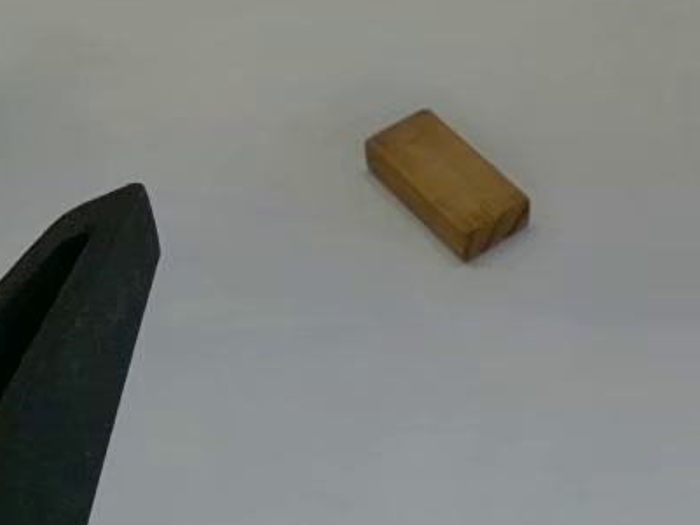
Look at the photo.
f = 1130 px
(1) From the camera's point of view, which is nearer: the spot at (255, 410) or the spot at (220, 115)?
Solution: The spot at (255, 410)
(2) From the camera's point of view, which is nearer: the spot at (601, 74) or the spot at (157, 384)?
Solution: The spot at (157, 384)
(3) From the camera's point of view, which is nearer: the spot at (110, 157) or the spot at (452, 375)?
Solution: The spot at (452, 375)
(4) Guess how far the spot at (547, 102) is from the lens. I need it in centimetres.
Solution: ~44.4cm
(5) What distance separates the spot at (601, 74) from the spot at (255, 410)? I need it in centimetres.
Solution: ~20.4cm
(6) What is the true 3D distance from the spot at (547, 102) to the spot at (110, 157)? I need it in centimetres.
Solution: ~17.0cm
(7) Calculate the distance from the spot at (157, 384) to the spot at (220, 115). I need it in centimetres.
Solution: ~12.8cm
